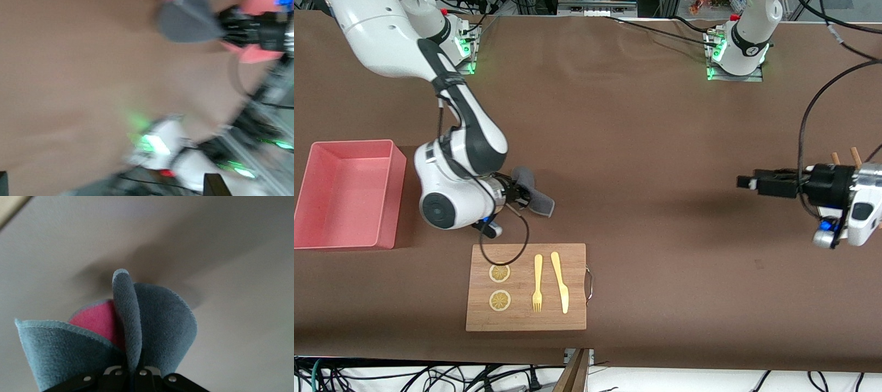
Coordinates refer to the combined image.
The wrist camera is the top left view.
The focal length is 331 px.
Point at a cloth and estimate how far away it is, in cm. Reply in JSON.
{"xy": [186, 15], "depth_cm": 65.5}
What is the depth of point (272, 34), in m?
0.643
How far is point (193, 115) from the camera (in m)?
1.382
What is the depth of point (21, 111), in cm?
71.0
